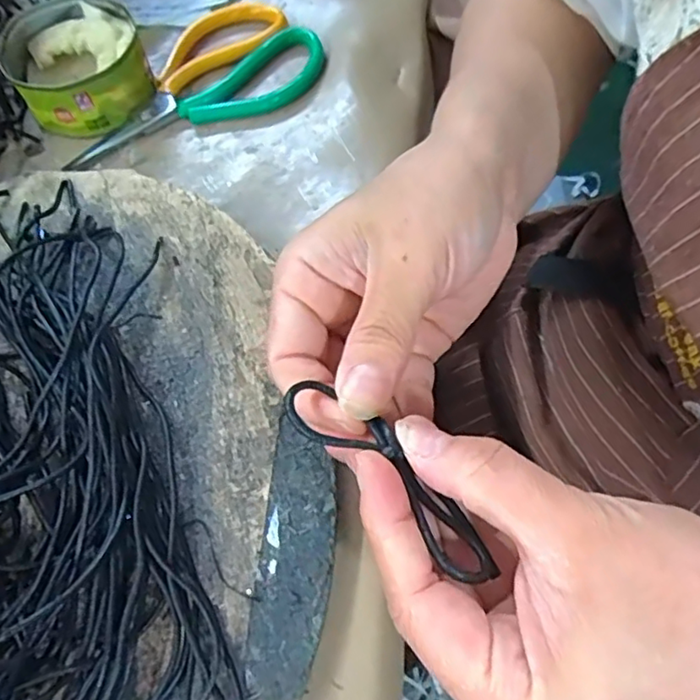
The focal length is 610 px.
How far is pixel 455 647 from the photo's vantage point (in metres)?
0.146

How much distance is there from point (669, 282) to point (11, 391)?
293 millimetres

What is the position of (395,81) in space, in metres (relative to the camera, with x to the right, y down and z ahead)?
(0.029, -0.171, 0.392)

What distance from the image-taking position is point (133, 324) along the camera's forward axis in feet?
1.001

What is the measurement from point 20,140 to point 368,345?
1.010ft

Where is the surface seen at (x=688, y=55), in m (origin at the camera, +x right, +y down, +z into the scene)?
(0.119, -0.103, 0.216)

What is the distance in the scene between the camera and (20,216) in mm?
333

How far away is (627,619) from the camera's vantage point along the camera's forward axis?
14.0 centimetres

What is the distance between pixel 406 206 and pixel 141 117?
24.9 centimetres

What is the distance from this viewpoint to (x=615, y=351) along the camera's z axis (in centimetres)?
32.2

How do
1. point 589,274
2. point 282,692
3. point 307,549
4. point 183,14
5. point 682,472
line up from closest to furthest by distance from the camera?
1. point 282,692
2. point 307,549
3. point 682,472
4. point 589,274
5. point 183,14

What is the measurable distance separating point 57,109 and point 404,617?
1.129ft

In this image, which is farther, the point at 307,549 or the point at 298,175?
the point at 298,175

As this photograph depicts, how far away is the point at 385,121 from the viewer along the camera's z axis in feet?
1.219

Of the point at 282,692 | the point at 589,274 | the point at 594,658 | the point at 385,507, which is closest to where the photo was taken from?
the point at 594,658

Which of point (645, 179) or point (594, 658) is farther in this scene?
point (645, 179)

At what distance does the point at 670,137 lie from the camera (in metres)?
0.226

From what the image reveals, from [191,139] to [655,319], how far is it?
284 millimetres

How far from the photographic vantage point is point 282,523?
258 mm

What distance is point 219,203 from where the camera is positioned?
35.8cm

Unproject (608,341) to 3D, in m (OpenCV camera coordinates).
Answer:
(0.137, -0.005, 0.327)

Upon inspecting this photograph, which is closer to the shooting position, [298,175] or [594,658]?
[594,658]

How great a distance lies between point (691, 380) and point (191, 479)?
231mm
